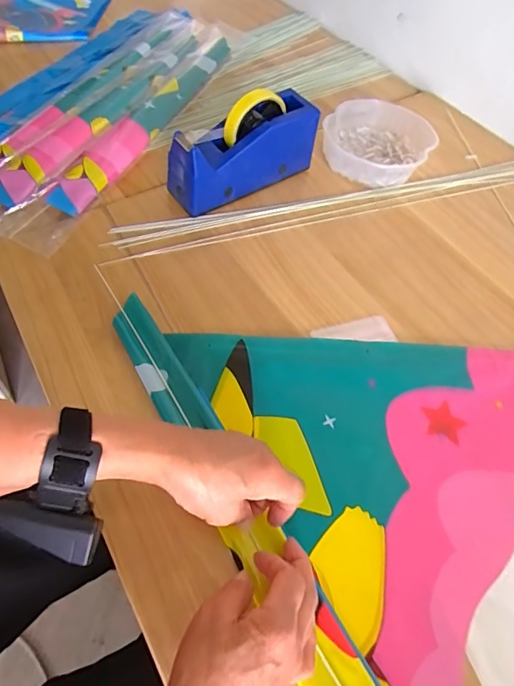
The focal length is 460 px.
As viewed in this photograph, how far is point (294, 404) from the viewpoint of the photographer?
0.465 m

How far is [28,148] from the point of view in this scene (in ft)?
2.012

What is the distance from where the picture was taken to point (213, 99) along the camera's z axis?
0.743 metres

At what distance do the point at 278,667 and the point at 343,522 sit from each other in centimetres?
14.1

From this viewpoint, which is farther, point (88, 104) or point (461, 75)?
point (461, 75)

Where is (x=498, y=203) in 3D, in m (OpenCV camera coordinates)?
(0.336, -0.199, 0.667)

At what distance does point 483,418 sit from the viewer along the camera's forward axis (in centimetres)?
48.8

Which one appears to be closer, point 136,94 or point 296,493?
point 296,493

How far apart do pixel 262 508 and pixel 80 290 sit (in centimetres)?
30.3

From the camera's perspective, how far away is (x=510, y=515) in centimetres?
44.0

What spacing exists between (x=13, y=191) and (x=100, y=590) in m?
0.707

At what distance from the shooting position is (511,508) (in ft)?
1.455

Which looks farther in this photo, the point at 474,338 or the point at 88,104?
the point at 88,104

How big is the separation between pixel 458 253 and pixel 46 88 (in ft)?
2.372

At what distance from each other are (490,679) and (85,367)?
418 millimetres

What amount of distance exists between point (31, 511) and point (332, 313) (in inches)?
14.43

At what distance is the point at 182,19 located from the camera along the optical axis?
0.870 m

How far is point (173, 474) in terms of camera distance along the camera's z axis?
0.314 m

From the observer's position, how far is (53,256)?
52.3 cm

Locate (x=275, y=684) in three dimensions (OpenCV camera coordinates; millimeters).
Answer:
(9, 206, 300)

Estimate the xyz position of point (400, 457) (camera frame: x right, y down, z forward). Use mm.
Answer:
(132, 104, 456)

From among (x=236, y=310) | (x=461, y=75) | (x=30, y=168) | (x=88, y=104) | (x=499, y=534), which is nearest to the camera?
(x=499, y=534)

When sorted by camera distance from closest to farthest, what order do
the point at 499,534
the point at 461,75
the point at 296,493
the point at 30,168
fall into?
the point at 296,493 → the point at 499,534 → the point at 30,168 → the point at 461,75
